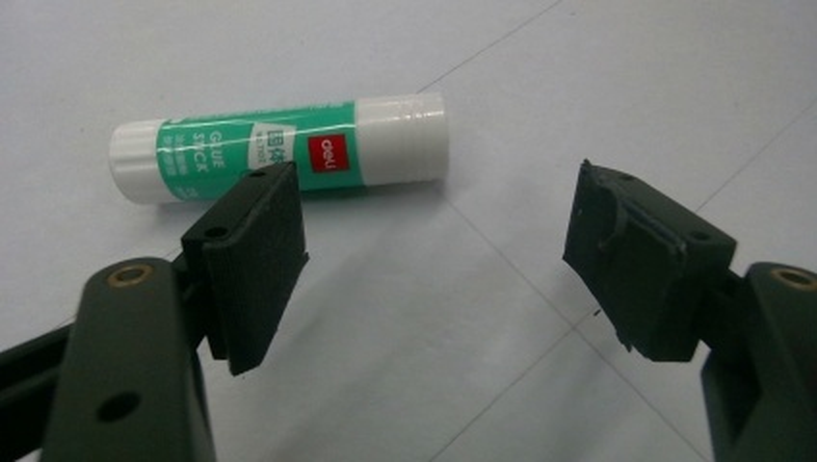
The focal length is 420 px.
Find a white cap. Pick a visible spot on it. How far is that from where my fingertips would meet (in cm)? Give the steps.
Where the fingertips would meet: at (427, 213), depth ≈ 10.8 cm
White cap: at (401, 129), depth ≈ 12.0 cm
Forward = object depth - fingertip depth = 12.0 - 10.8 = 1.2 cm
Right of the fingertips ≈ -0.7 cm
Down from the fingertips ≈ -2.4 cm
Straight-line distance = √(forward² + right² + down²) = √(1.2² + (-0.7)² + (-2.4)²) = 2.8 cm
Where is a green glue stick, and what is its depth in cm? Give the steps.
Pixel: (370, 141)
Edges: (110, 164), (446, 135)
Size in the image = √((446 - 110)² + (164 - 135)²) = 337 px
True size ≈ 9.8 cm
Distance from the camera = focal length · true size / size in the image = 420 · 9.8 / 337 = 12.2 cm
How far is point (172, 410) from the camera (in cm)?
4.9
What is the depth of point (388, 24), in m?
0.172
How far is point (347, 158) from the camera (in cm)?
11.9
